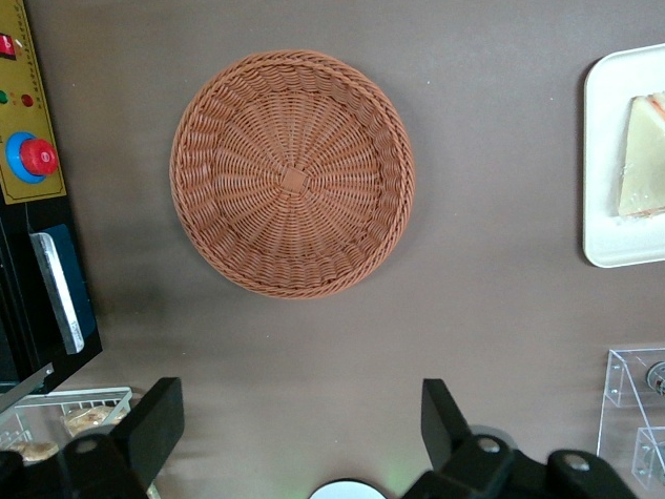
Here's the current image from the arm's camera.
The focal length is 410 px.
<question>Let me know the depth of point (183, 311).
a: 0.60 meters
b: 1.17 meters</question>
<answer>a: 0.60 meters</answer>
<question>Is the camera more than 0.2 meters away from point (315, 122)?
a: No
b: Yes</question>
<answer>b: Yes</answer>
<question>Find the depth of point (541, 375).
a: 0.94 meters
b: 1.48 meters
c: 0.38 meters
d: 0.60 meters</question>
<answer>d: 0.60 meters</answer>
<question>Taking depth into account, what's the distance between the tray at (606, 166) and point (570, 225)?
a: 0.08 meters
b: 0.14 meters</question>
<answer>a: 0.08 meters</answer>
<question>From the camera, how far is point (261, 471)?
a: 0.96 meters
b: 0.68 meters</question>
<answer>b: 0.68 meters</answer>
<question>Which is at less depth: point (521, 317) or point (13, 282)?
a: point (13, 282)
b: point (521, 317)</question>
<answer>a: point (13, 282)</answer>
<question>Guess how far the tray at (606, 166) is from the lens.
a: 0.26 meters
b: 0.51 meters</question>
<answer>b: 0.51 meters</answer>
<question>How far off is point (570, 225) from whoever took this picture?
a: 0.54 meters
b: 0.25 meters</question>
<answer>a: 0.54 meters</answer>
